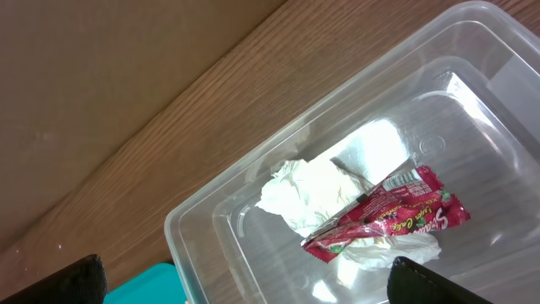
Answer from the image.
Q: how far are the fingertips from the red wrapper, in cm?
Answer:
approximately 20.4 cm
